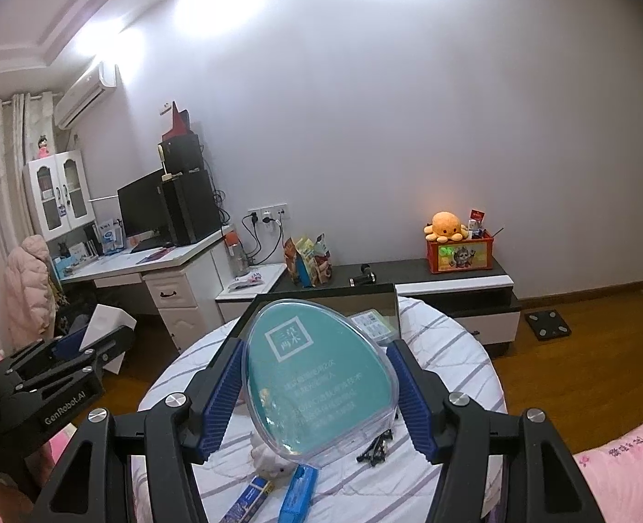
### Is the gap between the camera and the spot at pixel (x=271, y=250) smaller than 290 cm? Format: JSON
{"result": true}

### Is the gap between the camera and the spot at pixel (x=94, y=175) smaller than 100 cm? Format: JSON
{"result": false}

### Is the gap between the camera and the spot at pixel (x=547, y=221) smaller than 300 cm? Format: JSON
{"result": true}

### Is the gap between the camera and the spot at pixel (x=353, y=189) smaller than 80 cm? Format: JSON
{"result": false}

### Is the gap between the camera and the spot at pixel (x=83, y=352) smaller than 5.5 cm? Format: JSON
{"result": false}

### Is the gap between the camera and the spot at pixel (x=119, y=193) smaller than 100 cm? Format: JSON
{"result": false}

